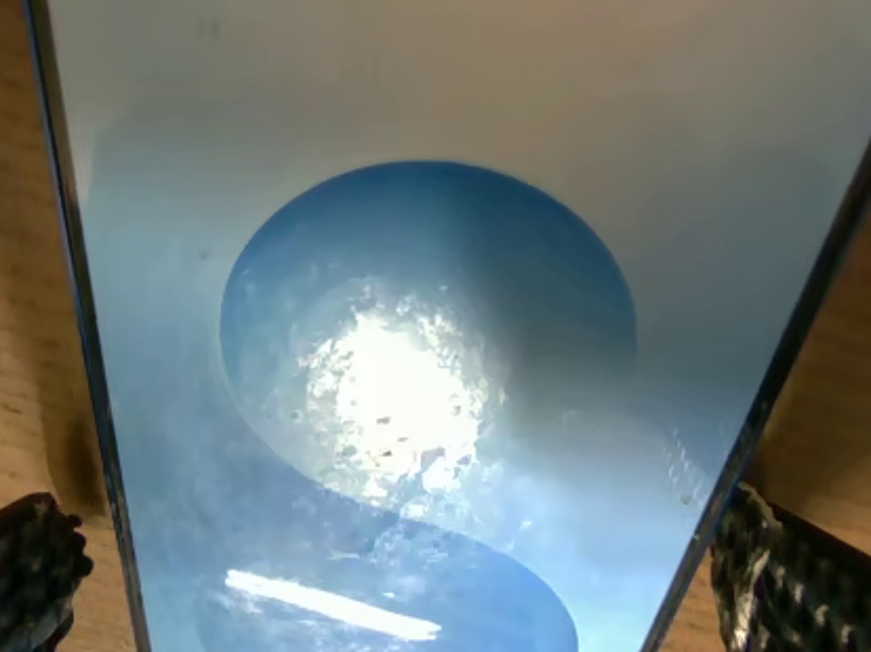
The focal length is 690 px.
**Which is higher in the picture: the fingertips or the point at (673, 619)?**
the fingertips

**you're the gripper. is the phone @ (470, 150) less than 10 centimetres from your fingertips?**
yes

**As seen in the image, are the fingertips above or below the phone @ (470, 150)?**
below

